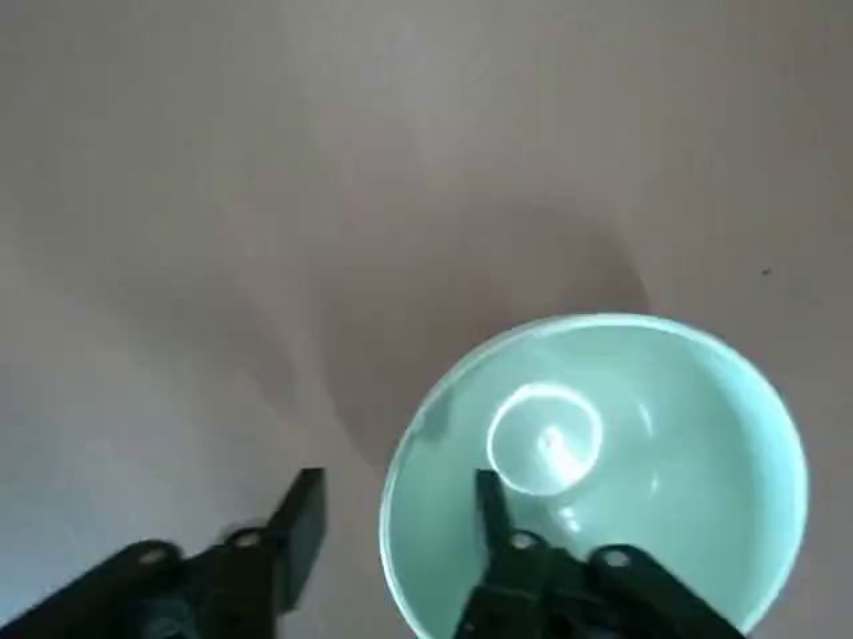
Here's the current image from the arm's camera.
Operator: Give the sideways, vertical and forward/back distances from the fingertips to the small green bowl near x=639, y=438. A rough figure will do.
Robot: right: 8 cm, up: 1 cm and forward: 2 cm
